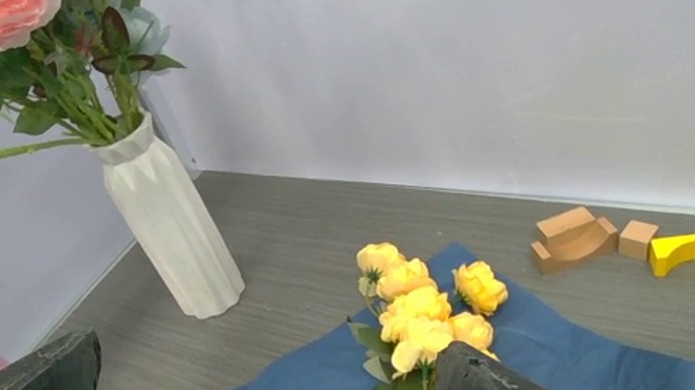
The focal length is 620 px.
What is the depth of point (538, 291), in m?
0.587
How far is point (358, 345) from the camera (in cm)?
61.1
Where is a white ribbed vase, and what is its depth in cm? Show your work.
Pixel: (172, 238)
Edges: (136, 239), (202, 199)
Size in pixels = √((202 - 136)² + (239 - 199)²) = 77 px
Physical size ≈ 8.0 cm
Distance = focal length × physical size / size in pixels = 620 × 8.0 / 77 = 64.4 cm
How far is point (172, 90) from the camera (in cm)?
89.1
